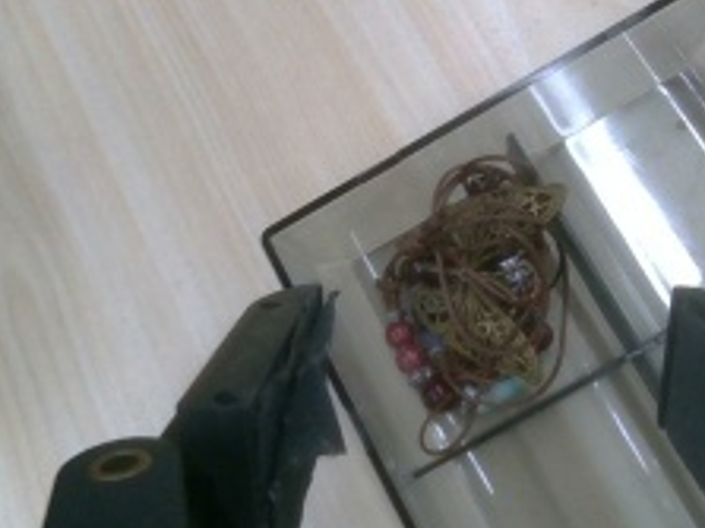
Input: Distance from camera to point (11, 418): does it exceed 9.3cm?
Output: Yes.
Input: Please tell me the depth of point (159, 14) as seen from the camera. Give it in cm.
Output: The camera is separated from point (159, 14) by 22.9cm.
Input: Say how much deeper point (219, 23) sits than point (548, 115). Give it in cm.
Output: Point (219, 23) sits deeper in the scene than point (548, 115), by 5.7cm.
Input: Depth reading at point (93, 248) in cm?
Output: In camera coordinates, point (93, 248) has a depth of 21.9cm.
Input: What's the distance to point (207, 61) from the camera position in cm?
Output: From the viewpoint of this photo, point (207, 61) is 22.1cm away.
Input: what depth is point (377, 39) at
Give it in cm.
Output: The z-distance from the camera to point (377, 39) is 20.7cm.
